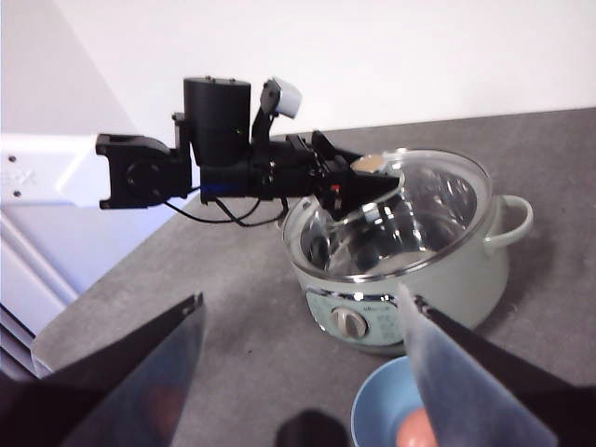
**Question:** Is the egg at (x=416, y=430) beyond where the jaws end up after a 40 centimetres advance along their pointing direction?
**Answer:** no

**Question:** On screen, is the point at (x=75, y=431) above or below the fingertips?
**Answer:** below

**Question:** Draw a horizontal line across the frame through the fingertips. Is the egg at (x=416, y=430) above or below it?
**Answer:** below

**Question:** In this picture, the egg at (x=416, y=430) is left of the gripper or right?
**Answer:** right

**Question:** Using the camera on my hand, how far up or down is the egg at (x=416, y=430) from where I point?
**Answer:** down 22.8 centimetres

